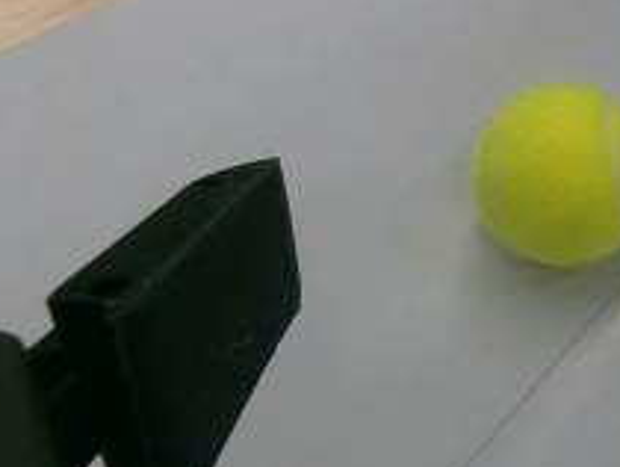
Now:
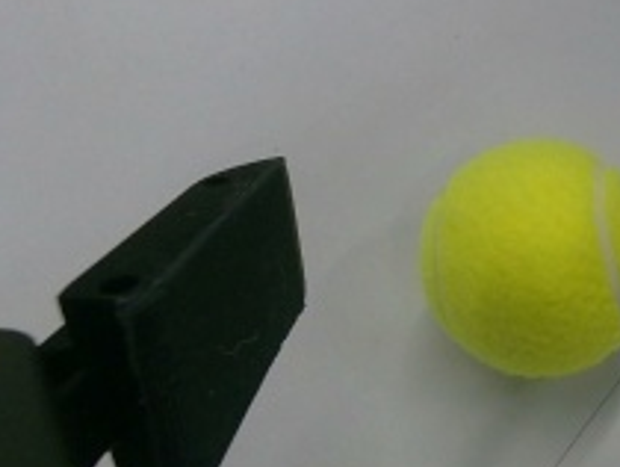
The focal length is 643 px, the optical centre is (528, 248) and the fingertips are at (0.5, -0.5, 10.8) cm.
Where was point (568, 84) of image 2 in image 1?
[584, 62]
